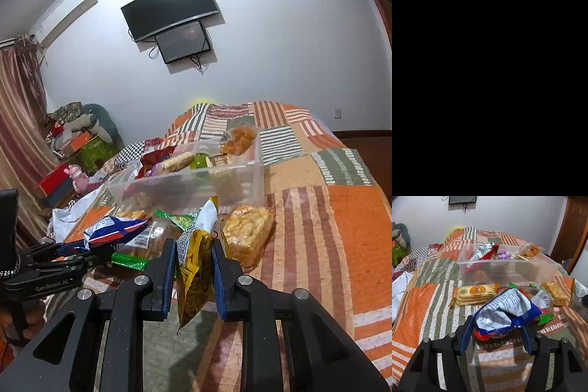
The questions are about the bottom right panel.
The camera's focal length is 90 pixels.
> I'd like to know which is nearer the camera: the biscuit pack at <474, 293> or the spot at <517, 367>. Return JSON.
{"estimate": "spot at <517, 367>"}
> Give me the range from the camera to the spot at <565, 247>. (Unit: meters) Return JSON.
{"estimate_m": 1.320}
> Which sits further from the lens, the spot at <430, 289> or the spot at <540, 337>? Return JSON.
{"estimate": "spot at <430, 289>"}
